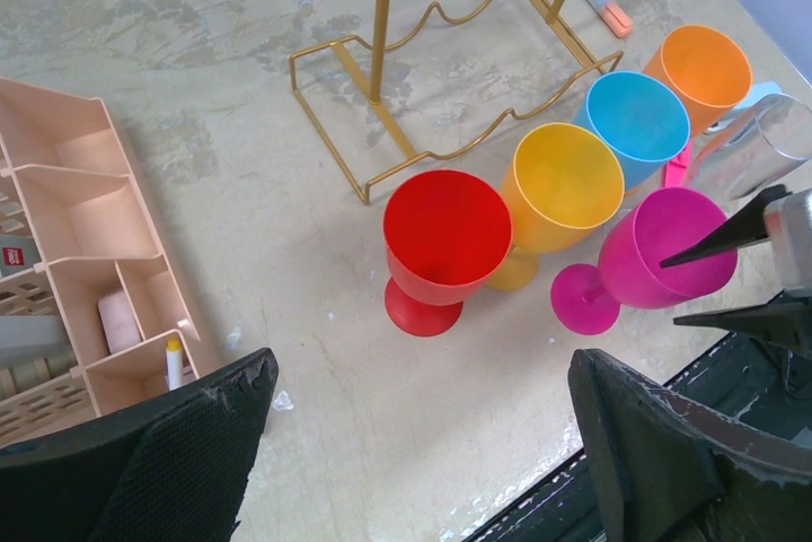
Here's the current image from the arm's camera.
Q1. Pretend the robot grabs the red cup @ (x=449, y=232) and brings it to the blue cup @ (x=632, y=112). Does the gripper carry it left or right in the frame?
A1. right

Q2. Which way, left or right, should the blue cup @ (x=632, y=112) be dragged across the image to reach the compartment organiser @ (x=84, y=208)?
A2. left

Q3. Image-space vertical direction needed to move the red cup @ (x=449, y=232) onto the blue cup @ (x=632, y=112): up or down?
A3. up

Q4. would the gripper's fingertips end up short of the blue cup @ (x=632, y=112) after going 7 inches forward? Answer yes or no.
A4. yes

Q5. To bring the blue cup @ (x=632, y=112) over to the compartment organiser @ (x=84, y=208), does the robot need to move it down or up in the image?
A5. down

